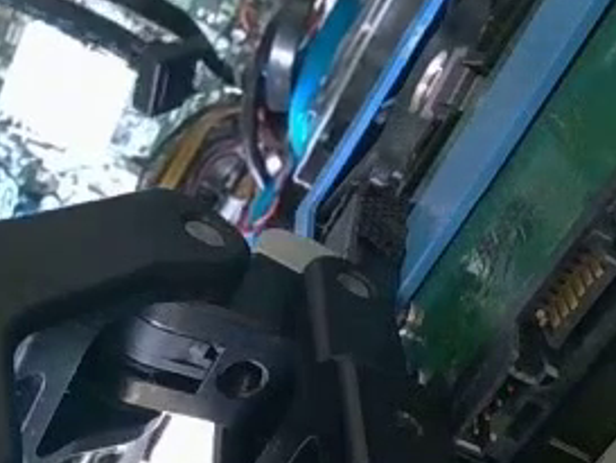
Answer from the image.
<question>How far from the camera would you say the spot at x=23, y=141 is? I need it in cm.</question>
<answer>around 38.9 centimeters</answer>
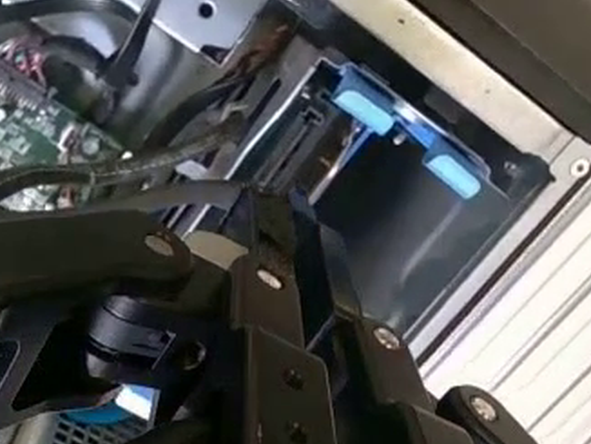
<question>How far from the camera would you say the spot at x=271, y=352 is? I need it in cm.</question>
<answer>around 9.2 centimeters</answer>
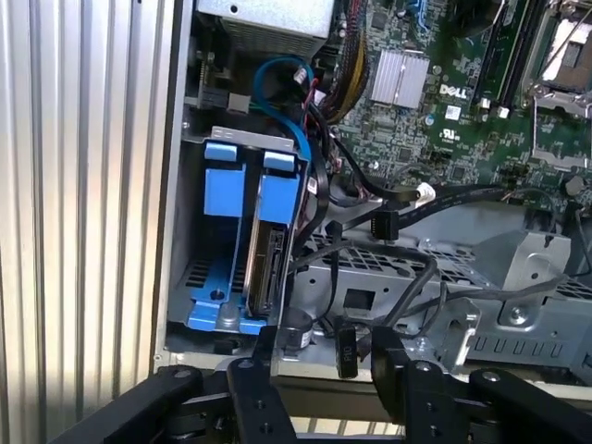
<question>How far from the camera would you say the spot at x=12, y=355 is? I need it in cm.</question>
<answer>around 38.5 centimeters</answer>
